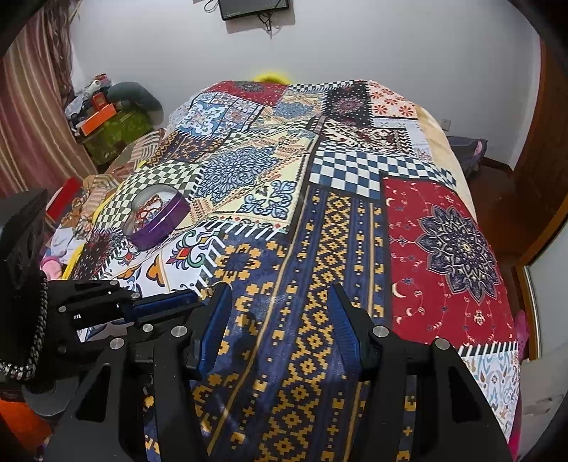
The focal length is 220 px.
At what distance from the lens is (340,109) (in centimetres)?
54.9

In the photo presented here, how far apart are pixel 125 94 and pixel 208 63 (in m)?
0.631

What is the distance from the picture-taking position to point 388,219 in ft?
0.673

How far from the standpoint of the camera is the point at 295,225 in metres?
0.203

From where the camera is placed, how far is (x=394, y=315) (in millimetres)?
136

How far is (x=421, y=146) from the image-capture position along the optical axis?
384mm

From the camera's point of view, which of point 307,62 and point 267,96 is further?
point 307,62

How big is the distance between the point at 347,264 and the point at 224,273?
0.103 m

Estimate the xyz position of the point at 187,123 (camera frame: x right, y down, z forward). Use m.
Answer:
(-0.237, -0.295, 0.496)

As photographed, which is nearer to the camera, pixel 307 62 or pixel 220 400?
pixel 220 400

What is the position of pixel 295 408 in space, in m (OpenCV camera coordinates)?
(0.011, 0.100, 0.097)

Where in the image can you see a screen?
(254, 7)

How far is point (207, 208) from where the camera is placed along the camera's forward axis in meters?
0.278

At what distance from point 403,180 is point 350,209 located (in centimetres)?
9.9

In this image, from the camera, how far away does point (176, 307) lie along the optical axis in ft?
0.473

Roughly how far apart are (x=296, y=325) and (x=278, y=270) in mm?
48

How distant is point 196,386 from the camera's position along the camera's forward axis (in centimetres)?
10.6

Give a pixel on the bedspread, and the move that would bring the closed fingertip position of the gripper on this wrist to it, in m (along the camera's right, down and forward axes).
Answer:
(355,170), offset (0.094, -0.114, 0.117)

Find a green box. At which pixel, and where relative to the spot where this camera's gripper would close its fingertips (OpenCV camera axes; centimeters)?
(113, 128), offset (-114.7, -78.4, 95.9)

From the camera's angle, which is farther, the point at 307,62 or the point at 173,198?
the point at 307,62
